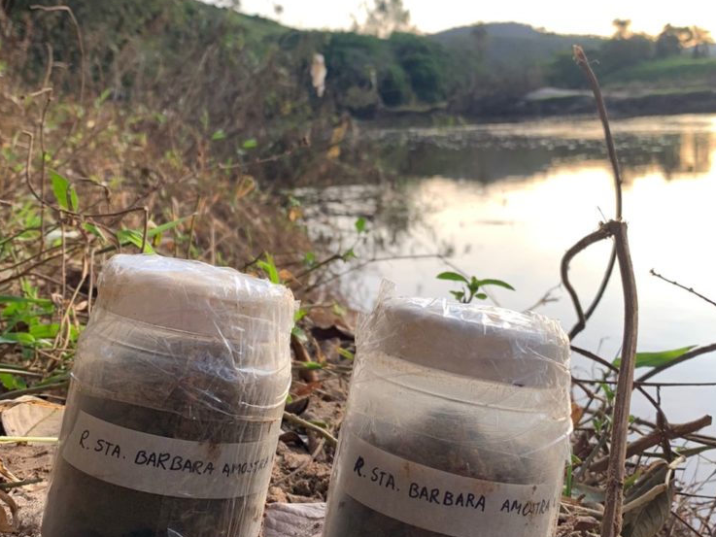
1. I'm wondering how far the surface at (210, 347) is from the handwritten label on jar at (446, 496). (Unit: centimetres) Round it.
11
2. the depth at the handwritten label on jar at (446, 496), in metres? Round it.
0.42
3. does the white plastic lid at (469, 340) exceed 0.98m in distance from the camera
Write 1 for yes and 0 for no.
0
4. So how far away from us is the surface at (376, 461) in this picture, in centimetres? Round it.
43
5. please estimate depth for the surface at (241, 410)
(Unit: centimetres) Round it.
46
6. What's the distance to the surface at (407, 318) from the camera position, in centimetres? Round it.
44
